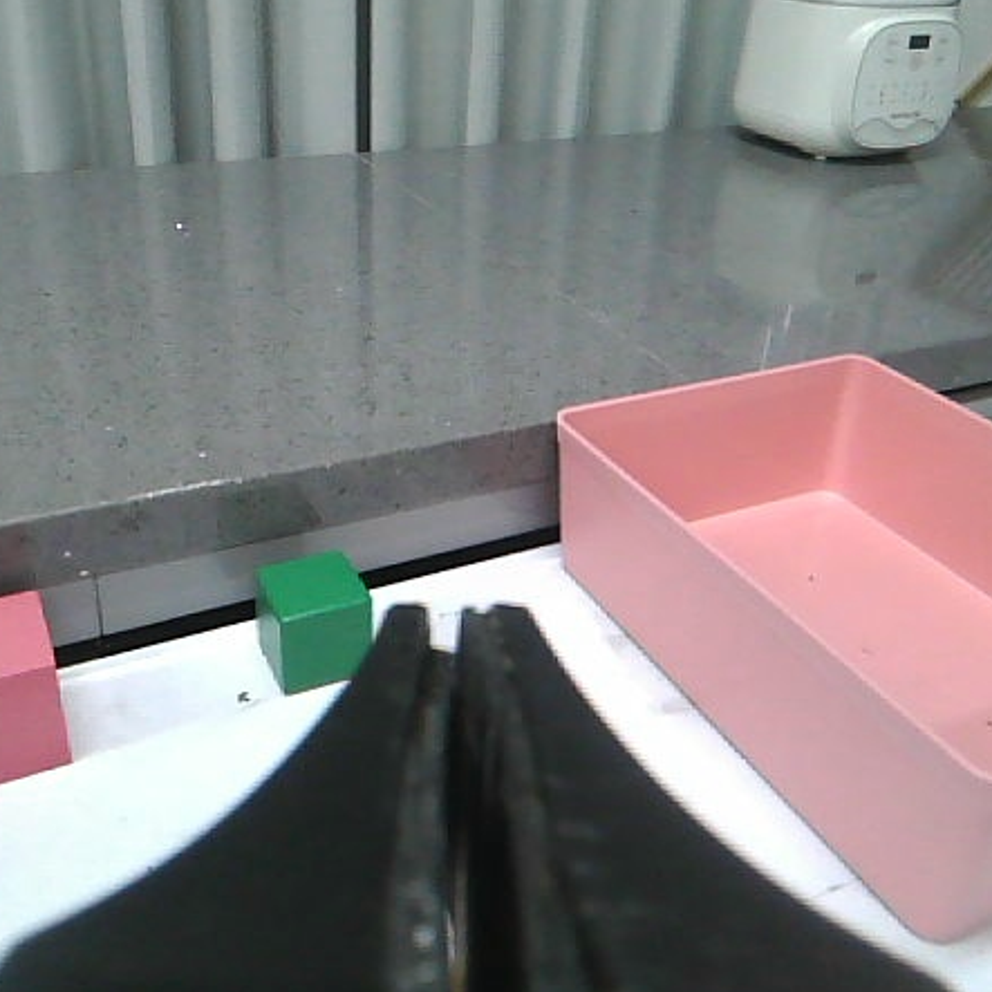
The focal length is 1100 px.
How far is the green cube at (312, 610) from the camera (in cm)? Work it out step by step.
Actual size ≈ 6.5 cm
Edge pixels: (300, 559), (330, 681)
Apparent size = √((330 - 300)² + (681 - 559)²) = 126 px
Distance = focal length × actual size / apparent size = 1100 × 6.5 / 126 = 56.7 cm
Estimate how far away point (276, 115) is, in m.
1.173
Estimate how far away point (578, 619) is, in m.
0.622
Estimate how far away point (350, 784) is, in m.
0.081
